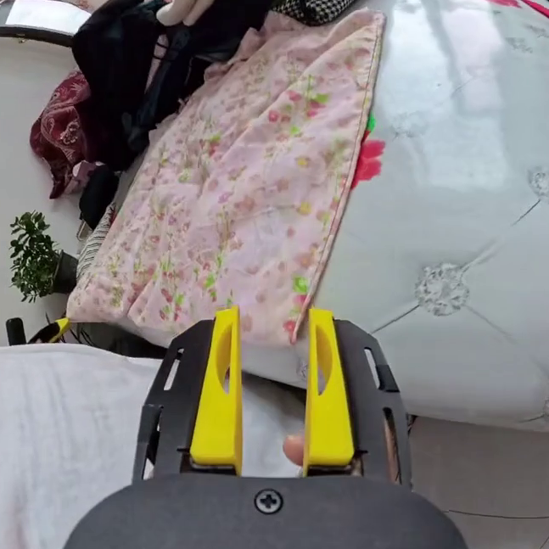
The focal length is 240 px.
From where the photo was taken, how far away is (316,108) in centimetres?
24.1

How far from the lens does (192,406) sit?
0.07 m

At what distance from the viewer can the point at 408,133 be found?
0.18 meters

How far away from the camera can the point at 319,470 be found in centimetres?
5.1

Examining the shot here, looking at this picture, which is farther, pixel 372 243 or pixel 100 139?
pixel 100 139

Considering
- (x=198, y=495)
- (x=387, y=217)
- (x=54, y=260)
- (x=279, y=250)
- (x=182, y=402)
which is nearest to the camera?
(x=198, y=495)

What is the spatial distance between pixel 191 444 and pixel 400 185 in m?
0.21

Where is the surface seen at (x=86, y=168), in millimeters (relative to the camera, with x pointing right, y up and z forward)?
(-1037, 656, 1050)

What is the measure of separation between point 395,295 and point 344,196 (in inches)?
3.82

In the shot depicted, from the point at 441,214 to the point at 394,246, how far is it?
4.4 cm

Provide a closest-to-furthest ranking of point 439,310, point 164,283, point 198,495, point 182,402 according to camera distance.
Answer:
point 198,495, point 182,402, point 439,310, point 164,283

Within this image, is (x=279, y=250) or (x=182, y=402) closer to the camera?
(x=182, y=402)

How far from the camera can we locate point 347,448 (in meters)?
0.05

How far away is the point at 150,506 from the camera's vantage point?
3.2cm

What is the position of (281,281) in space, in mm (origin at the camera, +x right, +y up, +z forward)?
(6, -6, 218)

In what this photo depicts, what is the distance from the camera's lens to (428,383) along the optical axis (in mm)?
133

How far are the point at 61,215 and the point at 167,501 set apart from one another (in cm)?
182.3

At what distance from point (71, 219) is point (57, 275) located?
0.61m

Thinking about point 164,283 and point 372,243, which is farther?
point 164,283

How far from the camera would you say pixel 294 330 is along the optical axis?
19.7cm

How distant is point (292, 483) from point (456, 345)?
0.465 feet

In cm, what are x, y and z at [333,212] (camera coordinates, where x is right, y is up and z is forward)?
(5.2, 5.5, 20.6)

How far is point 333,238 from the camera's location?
20.1cm
